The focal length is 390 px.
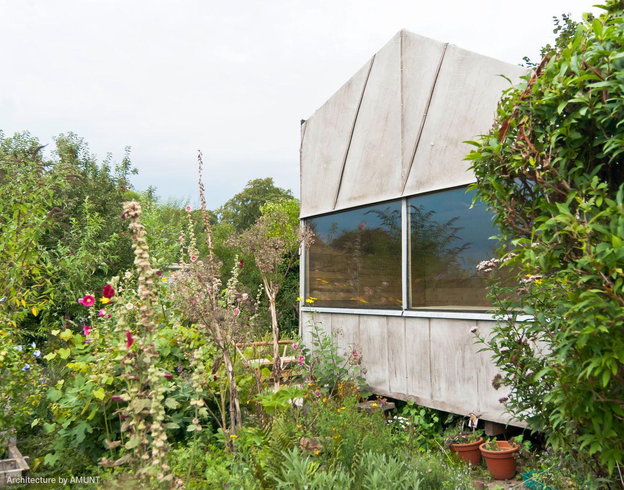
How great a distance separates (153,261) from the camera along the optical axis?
3295mm

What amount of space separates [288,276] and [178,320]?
16.5ft

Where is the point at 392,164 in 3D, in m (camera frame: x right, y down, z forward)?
(0.95, -0.94, 4.63)

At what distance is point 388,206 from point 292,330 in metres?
5.08

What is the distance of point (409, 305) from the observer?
4297mm

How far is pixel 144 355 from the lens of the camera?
1.46 metres

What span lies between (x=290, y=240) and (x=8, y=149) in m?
8.83

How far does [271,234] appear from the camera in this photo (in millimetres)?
5492

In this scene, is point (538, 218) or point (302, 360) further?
point (302, 360)

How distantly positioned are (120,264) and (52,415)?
651cm

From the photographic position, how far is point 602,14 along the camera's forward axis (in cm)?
161

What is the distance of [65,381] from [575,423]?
13.3 feet

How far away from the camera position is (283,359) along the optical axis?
5148 millimetres

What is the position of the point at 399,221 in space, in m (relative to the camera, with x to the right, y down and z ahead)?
(1.00, -0.27, 4.52)

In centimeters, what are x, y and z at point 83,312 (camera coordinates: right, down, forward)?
(-441, 130, 761)

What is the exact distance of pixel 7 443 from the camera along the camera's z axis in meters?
3.44

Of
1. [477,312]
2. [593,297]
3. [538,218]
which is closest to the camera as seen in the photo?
[593,297]

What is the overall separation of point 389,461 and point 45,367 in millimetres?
5125

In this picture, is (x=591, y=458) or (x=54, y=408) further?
(x=54, y=408)

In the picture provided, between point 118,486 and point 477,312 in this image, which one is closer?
point 118,486

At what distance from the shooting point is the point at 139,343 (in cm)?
146

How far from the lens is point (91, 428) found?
3.09m

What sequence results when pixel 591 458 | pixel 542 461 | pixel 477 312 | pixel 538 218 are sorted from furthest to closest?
pixel 477 312
pixel 542 461
pixel 591 458
pixel 538 218
